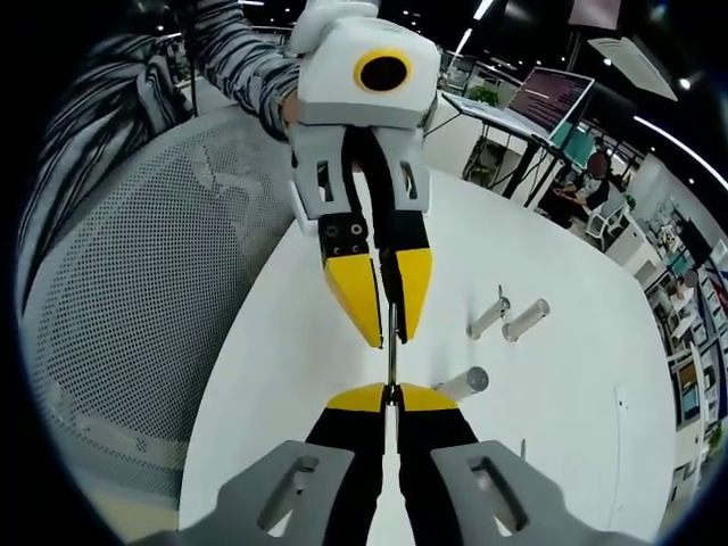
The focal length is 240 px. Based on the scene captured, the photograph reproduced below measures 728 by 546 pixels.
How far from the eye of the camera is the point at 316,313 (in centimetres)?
22.4

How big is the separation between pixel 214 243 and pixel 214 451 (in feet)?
0.652

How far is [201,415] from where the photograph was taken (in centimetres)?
13.6

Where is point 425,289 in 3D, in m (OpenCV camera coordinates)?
(0.025, 0.006, 0.123)

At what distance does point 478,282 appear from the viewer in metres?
0.297

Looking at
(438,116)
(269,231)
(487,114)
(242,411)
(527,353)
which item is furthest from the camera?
(438,116)

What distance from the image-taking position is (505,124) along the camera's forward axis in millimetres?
406

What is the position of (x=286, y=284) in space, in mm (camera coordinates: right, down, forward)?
(-95, 7, 236)

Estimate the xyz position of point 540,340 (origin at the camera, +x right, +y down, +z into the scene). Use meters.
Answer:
(0.216, 0.083, 0.260)

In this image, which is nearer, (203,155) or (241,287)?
(203,155)

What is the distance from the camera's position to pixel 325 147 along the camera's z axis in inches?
4.61

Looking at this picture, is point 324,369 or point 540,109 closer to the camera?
point 324,369

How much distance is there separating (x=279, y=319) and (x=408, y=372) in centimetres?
13.0

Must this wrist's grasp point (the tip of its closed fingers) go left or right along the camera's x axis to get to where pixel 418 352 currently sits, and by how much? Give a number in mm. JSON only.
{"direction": "right", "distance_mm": 34}

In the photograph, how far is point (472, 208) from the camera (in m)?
0.415

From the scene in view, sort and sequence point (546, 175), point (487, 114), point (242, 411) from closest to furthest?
1. point (242, 411)
2. point (487, 114)
3. point (546, 175)

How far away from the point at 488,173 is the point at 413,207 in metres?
2.514

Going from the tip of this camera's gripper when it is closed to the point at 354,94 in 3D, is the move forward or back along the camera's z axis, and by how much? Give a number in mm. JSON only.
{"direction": "back", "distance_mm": 28}

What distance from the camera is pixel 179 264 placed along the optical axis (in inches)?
6.39

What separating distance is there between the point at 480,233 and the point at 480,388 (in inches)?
11.33

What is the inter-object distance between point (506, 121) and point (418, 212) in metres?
0.509

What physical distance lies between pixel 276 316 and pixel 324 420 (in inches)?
6.34

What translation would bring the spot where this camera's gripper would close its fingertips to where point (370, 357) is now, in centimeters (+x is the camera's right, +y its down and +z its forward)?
(-1.1, 1.0, 8.3)

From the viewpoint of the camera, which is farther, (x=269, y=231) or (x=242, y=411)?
(x=269, y=231)

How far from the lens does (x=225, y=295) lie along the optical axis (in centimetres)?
22.7

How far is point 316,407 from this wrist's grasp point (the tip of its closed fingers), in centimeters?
8.3

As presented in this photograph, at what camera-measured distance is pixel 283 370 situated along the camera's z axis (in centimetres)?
18.3
